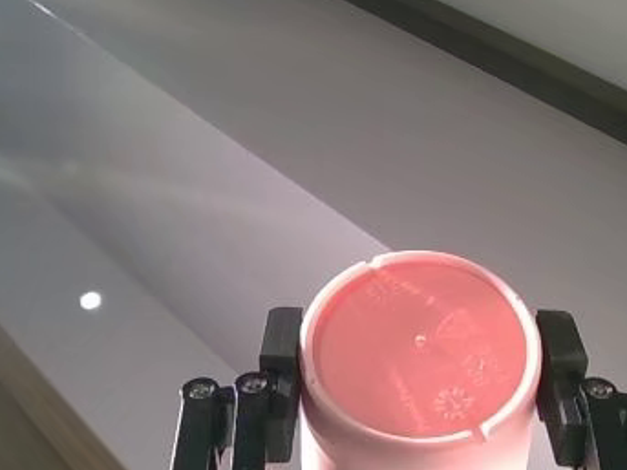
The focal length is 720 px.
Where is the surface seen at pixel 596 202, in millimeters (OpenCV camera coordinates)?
(328, -38, 809)

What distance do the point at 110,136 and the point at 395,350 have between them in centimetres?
107.6

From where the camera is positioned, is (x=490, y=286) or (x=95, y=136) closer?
(x=490, y=286)

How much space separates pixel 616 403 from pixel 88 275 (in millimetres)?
1393

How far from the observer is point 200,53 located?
1.033 meters

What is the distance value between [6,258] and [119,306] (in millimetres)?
289

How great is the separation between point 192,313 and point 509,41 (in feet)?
2.283

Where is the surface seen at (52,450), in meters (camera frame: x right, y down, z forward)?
(-0.458, 0.380, 1.295)

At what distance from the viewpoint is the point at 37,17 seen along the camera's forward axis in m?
1.146

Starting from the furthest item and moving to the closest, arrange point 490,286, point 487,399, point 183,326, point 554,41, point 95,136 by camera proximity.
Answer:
point 183,326, point 95,136, point 554,41, point 490,286, point 487,399

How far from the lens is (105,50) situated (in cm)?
103.3

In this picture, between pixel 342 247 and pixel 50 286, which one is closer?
pixel 342 247

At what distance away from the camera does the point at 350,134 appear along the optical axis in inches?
35.40

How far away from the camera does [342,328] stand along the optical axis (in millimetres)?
161

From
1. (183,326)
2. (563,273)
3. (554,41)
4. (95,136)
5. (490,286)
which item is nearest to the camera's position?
(490,286)

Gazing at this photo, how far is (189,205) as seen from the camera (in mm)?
1074

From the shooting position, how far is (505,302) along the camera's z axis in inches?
6.43

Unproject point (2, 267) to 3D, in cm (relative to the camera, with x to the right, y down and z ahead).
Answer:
(-61.7, 6.6, 148.2)

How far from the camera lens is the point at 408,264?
17.3 centimetres

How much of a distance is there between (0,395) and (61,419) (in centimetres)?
16.9

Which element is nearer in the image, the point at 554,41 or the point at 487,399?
the point at 487,399

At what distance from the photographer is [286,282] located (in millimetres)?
960

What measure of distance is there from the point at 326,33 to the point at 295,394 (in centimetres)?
98.3
